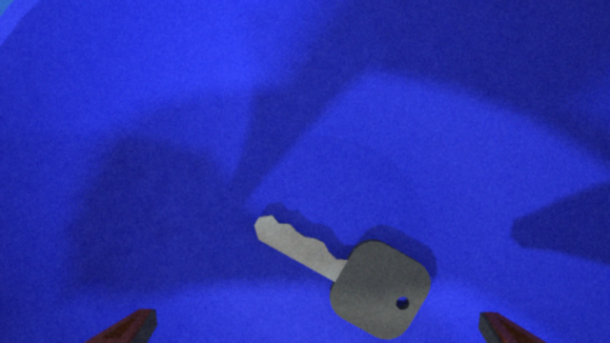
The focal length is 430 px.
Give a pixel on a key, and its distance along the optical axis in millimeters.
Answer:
(358, 277), 124 millimeters

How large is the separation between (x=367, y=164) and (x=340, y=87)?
24 millimetres

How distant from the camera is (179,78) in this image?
4.23 inches

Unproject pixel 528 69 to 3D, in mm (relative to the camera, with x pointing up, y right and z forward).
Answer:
(23, 51, 98)

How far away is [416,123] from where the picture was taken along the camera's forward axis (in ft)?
0.397

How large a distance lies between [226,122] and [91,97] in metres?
0.035

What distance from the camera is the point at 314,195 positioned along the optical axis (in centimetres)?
12.6

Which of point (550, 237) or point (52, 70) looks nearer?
point (52, 70)

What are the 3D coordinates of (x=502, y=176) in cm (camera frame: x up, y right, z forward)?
(-0.1, 5.3, 11.6)

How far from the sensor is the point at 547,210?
110 mm

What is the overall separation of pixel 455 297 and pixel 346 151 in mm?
54

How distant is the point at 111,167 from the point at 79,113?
0.017m

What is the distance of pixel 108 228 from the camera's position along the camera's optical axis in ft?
0.368

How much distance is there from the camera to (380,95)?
119 mm

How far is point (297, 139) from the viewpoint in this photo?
12.4cm

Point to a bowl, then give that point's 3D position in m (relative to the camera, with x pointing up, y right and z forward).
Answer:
(312, 145), at (0.008, 0.002, 0.125)

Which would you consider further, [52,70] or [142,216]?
[142,216]

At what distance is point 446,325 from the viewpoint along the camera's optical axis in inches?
4.96
